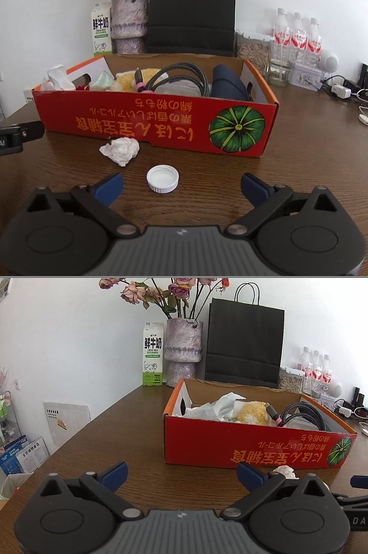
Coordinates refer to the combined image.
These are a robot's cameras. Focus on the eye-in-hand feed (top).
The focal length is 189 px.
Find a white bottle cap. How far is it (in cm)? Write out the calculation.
Location: (162, 178)
Edge pixels: (146, 179), (178, 179)
Apparent size = 178 - 146 = 32 px
Physical size ≈ 3.0 cm
Distance from the camera = focal length * physical size / apparent size = 189 * 3.0 / 32 = 17.7 cm
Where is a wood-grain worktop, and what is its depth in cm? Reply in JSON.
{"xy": [309, 161], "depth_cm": 20.6}
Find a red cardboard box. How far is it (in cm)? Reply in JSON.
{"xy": [157, 124], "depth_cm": 20.7}
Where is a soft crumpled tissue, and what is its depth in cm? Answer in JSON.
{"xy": [120, 150], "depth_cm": 19.3}
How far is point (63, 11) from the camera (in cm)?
61.3
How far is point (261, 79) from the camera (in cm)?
24.2
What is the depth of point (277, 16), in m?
0.47
